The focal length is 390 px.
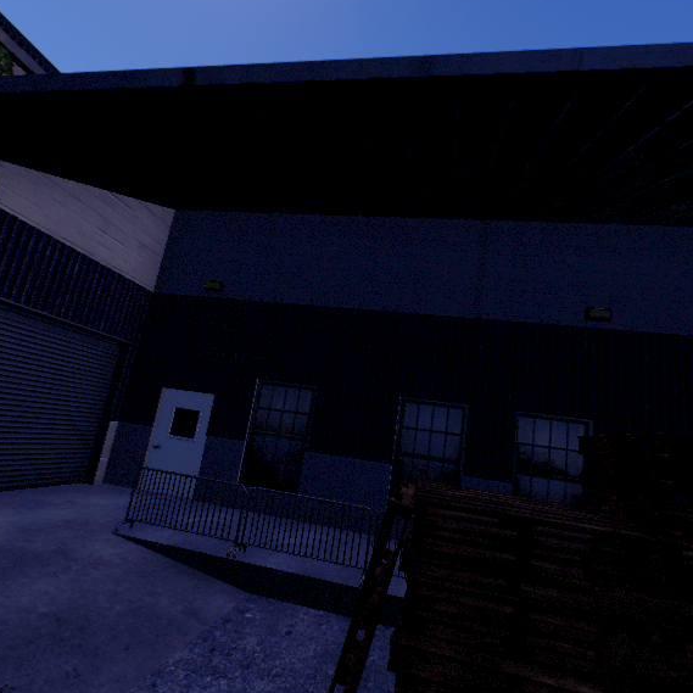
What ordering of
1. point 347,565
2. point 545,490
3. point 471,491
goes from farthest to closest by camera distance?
1. point 545,490
2. point 347,565
3. point 471,491

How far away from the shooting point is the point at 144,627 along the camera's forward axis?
4.23 metres

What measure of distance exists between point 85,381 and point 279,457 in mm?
4836

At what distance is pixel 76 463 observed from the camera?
30.4 feet

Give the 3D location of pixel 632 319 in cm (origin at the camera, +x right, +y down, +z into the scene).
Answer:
(616, -57, 811)

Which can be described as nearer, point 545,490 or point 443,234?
point 545,490

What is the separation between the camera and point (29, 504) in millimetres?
7132

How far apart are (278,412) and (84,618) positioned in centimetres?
557

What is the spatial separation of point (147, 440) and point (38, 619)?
6193 millimetres

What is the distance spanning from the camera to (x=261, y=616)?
4934 millimetres

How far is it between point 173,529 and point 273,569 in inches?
72.5

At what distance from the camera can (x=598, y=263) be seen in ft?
28.0

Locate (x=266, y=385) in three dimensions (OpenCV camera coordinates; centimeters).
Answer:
(-196, 97, 969)

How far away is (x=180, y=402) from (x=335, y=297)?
185 inches

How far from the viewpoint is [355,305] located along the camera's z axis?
955 centimetres

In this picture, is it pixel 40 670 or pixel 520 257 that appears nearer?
pixel 40 670

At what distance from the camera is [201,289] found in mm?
10591

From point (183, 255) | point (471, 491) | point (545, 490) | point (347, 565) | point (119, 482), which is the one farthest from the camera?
point (183, 255)

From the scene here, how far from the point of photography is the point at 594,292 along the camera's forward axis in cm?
841

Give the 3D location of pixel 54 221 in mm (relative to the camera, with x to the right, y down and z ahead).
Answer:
(-5828, -2504, 8112)

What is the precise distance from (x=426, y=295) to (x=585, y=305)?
346 centimetres

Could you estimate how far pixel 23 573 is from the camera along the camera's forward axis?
461 centimetres
